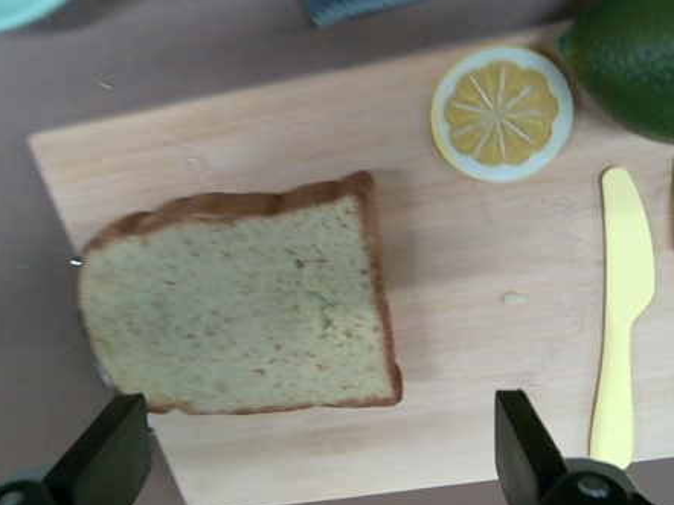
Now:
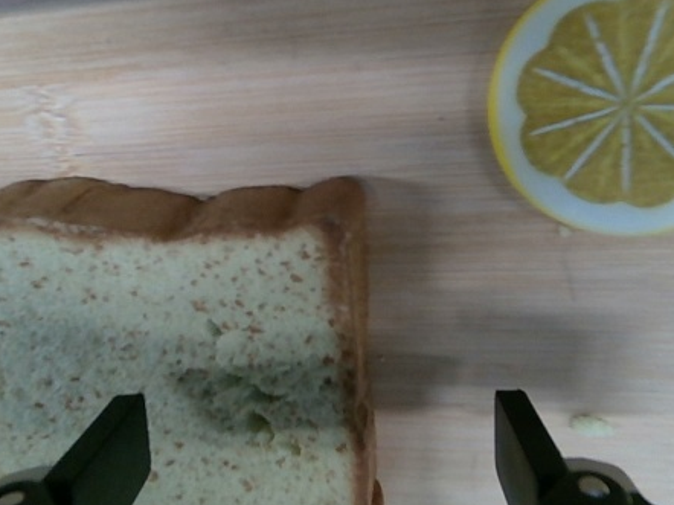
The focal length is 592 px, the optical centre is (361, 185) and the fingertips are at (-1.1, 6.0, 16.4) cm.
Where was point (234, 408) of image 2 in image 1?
[312, 313]
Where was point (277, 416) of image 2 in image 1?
[337, 314]
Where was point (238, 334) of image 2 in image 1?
[313, 265]
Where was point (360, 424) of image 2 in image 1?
[385, 310]
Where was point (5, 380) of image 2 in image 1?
[169, 322]
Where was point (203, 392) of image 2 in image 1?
[293, 306]
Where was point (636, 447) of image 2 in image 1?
[541, 308]
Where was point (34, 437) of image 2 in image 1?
[185, 360]
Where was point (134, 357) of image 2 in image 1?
[252, 291]
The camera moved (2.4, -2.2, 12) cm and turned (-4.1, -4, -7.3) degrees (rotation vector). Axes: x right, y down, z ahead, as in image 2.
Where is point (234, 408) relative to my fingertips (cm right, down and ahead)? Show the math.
Match in image 1: (312, 313)
Lens distortion: small
Corrected for the turn = (312, 313) rotated by (4.1, 4, 7.3) degrees = (341, 264)
Parallax in y = 264 - 408 = -144 px
Pixels from centre = 264 - 185 = 79 px
Depth = (focal length · move down - pixels from centre · move ahead) / parallax = (592 · (-2.2) - 79 · 12) / (-144) = (-1302.4 - 948) / (-144) = -2250.4 / (-144) = 15.6 cm
Right of the camera = (x - centre x) · depth / focal length = (234 - 361) · 15.6 / 592 = -3.3 cm
Down from the camera = (y - centre y) · depth / focal length = (408 - 185) · 15.6 / 592 = 5.9 cm
Offset = (right, down, depth) - fingertips = (-3.3, 5.9, 15.6) - (-1.1, 6.0, 16.4) = (-2.2, -0.1, -0.8) cm
Between the fingers? maybe
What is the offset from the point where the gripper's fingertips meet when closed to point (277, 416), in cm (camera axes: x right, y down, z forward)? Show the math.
Match in image 1: (337, 314)
Lens distortion: small
Corrected for the turn = (337, 314) rotated by (4.1, 4, 7.3) degrees = (365, 269)
Parallax in y = 269 - 416 = -147 px
Pixels from centre = 269 - 185 = 84 px
Depth = (focal length · move down - pixels from centre · move ahead) / parallax = (592 · (-2.2) - 84 · 12) / (-147) = (-1302.4 - 1008) / (-147) = -2310.4 / (-147) = 15.7 cm
Right of the camera = (x - centre x) · depth / focal length = (277 - 361) · 15.7 / 592 = -2.2 cm
Down from the camera = (y - centre y) · depth / focal length = (416 - 185) · 15.7 / 592 = 6.1 cm
Offset = (right, down, depth) - fingertips = (-2.2, 6.1, 15.7) - (-1.1, 6.0, 16.4) = (-1.1, 0.1, -0.7) cm
Between the fingers? yes
